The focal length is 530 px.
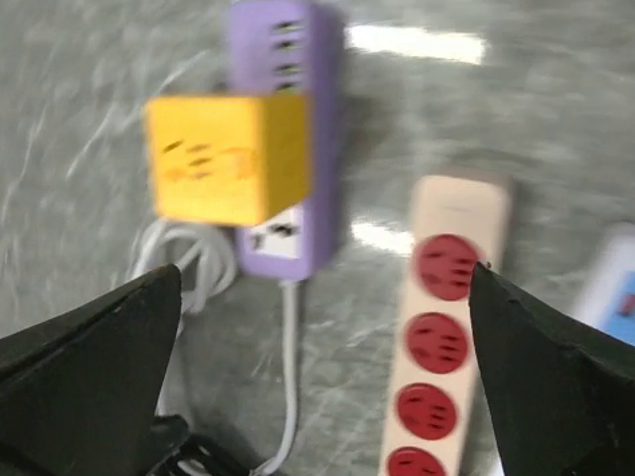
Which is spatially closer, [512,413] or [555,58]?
[512,413]

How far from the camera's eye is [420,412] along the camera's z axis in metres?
0.30

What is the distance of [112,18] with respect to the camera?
14.09 inches

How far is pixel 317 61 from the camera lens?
0.28 metres

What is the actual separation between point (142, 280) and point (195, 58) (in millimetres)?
244

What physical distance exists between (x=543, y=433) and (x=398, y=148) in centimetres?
22.1

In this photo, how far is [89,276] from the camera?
445 millimetres

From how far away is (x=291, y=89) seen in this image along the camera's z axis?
0.28 meters

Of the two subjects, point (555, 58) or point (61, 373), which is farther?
point (555, 58)

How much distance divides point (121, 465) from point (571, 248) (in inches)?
9.33

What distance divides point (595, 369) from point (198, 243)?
1.047 feet

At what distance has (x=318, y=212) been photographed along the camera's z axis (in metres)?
0.31

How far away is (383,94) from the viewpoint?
29.0cm

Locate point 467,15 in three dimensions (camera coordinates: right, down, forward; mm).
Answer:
(76, -113, 259)

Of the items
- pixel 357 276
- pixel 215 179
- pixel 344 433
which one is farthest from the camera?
pixel 344 433

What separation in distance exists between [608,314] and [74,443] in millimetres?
232

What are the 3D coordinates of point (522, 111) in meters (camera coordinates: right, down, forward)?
(0.105, -0.064, 0.261)

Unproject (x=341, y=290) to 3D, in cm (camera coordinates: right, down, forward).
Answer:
(1.6, 3.3, 34.0)

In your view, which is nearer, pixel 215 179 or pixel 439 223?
pixel 215 179

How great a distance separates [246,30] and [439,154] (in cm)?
12.6

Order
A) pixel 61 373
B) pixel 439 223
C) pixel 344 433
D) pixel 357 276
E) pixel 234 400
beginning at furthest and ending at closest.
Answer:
1. pixel 234 400
2. pixel 344 433
3. pixel 357 276
4. pixel 439 223
5. pixel 61 373

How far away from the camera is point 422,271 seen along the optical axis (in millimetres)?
276

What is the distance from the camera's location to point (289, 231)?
30.8 centimetres
